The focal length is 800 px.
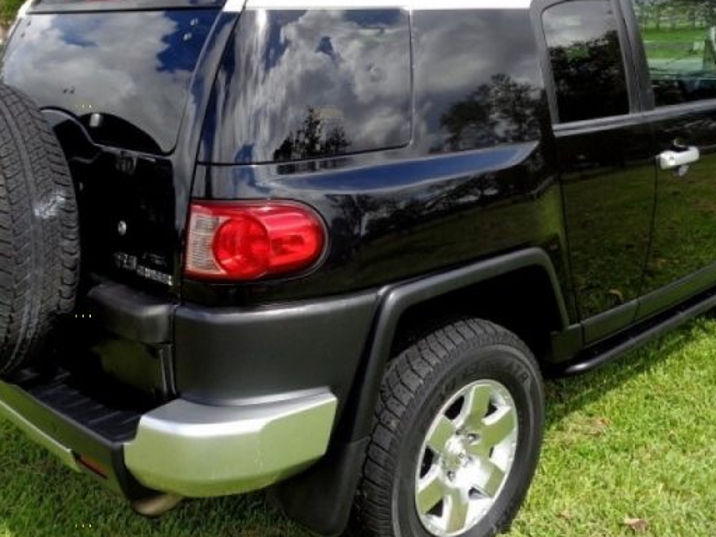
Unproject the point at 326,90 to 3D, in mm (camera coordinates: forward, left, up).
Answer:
(2267, 89, 506)

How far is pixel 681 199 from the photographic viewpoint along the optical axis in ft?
11.3

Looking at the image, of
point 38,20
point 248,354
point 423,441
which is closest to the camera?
point 248,354

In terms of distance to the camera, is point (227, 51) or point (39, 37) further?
point (39, 37)

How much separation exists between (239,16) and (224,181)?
18.4 inches

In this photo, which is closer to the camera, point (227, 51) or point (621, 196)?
point (227, 51)

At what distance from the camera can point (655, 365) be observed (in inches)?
165

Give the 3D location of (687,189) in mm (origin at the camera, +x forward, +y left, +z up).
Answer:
(3477, -1425, 343)

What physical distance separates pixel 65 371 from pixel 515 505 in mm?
1628

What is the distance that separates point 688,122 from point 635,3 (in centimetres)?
56

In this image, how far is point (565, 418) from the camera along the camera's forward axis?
12.2 ft

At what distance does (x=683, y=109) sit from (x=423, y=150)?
1.60 m

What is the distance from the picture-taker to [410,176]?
237cm

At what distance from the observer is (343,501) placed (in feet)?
7.78

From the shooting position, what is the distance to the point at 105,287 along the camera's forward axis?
239 cm

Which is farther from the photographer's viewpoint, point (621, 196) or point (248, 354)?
point (621, 196)

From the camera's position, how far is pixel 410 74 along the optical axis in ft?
7.98

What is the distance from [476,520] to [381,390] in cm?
69

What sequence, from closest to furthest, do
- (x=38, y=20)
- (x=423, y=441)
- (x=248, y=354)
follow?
(x=248, y=354)
(x=423, y=441)
(x=38, y=20)

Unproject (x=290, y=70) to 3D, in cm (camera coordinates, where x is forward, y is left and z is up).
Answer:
(221, 19, 55)

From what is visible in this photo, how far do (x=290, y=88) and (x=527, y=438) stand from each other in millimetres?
1518

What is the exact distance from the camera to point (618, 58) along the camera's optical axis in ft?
10.3

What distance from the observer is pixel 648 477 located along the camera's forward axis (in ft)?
10.6
